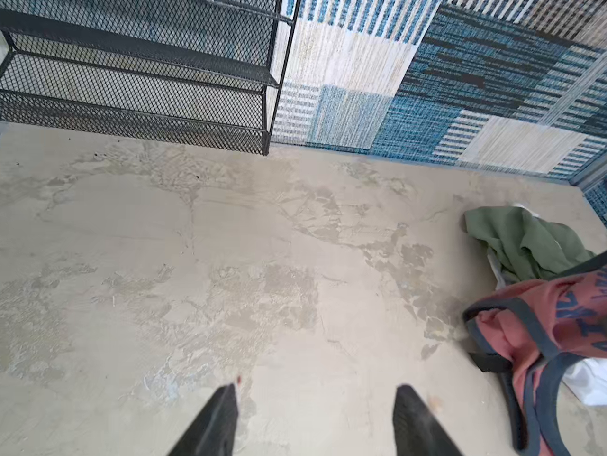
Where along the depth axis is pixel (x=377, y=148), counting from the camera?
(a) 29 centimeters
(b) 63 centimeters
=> b
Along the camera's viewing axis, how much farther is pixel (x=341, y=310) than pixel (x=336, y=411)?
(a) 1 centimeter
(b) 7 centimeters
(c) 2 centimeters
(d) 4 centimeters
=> b
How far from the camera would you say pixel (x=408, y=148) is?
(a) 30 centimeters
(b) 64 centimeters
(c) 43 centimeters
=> b
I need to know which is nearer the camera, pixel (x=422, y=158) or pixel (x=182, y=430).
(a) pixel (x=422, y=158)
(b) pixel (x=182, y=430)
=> b
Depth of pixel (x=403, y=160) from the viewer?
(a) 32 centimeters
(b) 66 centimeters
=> b
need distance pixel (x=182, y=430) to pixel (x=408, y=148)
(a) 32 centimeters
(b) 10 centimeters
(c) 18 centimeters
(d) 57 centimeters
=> d
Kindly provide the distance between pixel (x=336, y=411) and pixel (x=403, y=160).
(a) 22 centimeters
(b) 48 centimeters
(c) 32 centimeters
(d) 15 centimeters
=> b
